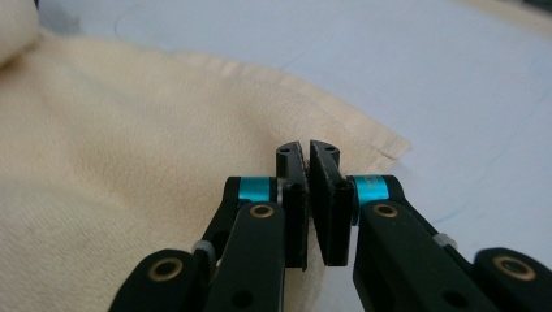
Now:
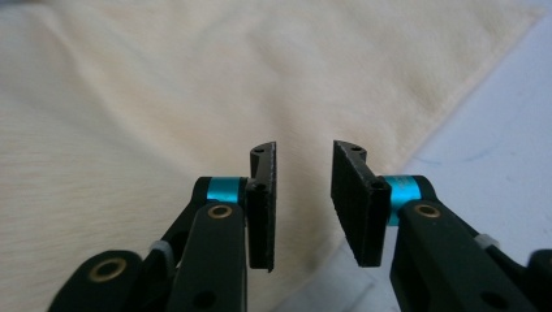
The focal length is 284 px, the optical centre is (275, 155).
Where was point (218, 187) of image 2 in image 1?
on the gripper
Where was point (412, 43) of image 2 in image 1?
[389, 84]
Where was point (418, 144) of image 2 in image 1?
hidden
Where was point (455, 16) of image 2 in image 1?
[434, 55]
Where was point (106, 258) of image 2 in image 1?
on the gripper
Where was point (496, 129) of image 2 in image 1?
[465, 190]
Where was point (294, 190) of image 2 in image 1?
hidden
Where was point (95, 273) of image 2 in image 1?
on the gripper
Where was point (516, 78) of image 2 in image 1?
[488, 132]
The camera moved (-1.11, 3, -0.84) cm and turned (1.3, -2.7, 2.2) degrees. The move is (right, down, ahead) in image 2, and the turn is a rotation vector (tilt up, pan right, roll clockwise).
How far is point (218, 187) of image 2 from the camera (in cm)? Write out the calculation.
In image 1: it moves with the camera, so can't triangulate
Depth ≈ 8.0 cm
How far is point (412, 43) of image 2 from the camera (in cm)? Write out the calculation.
In image 1: (389, 84)
Lens distortion: small
With the camera's turn undone = (389, 84) rotated by (-1.3, 2.7, -2.2) degrees = (401, 85)
Parallax in y = 85 - 43 = 42 px
Pixels from centre = 85 - 155 = -70 px
Depth = (focal length × move down - pixels from centre × move ahead) / parallax = (284 × 3 - (-70) × (-0.84)) / 42 = (852 - 58.8) / 42 = 793.2 / 42 = 18.9 cm
